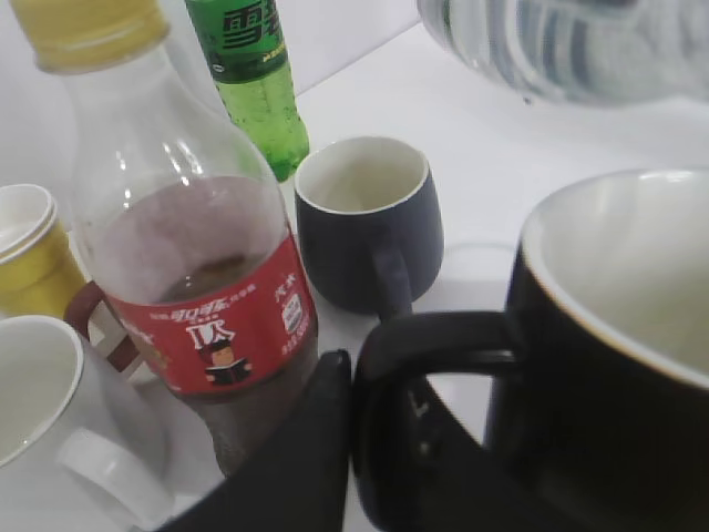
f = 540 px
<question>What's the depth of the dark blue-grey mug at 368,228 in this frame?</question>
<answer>The dark blue-grey mug at 368,228 has a depth from the camera of 0.286 m.</answer>
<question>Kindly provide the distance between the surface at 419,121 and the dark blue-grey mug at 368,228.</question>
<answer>Straight-line distance, the surface at 419,121 to the dark blue-grey mug at 368,228: 0.233 m.</answer>
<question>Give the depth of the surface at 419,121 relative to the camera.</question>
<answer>The estimated depth of the surface at 419,121 from the camera is 0.489 m.</answer>
